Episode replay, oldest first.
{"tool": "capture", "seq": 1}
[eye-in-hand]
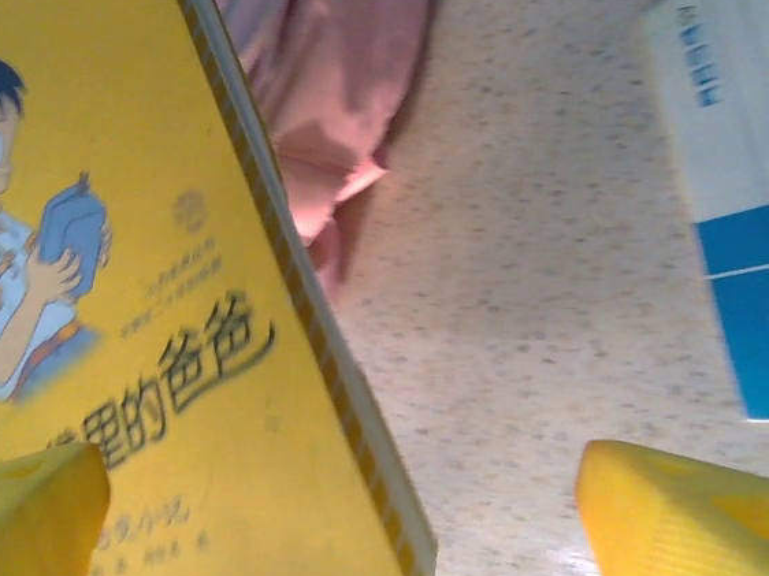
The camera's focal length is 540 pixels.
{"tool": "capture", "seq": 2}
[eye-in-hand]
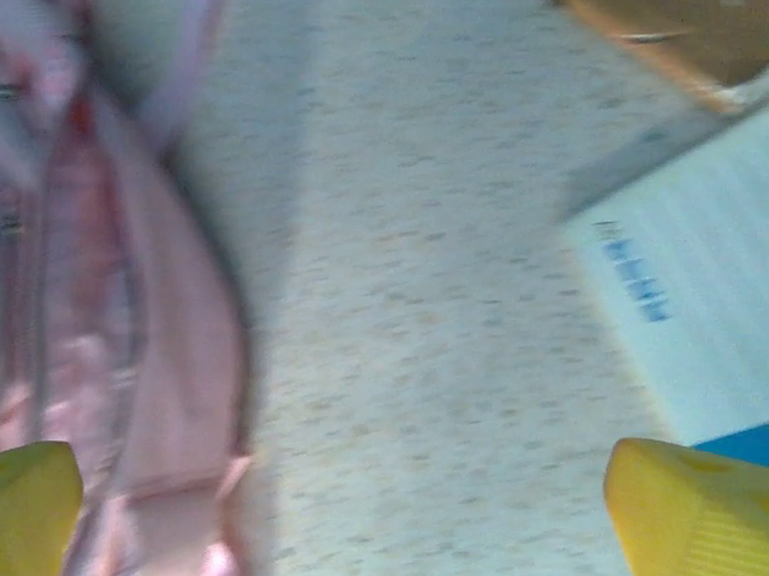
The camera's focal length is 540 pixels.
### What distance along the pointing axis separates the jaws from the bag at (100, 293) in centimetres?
approximately 12.7 centimetres

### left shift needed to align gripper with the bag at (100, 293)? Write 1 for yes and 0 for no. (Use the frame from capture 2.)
1

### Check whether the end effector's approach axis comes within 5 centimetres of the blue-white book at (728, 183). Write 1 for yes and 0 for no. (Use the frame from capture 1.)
0

